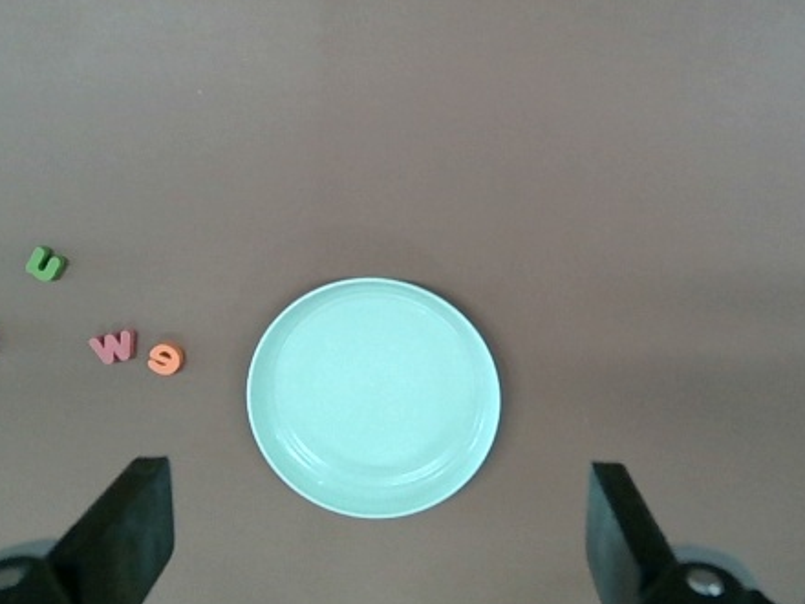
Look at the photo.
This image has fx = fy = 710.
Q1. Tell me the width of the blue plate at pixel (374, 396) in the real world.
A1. 19.6 cm

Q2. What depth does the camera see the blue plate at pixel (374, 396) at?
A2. 56.9 cm

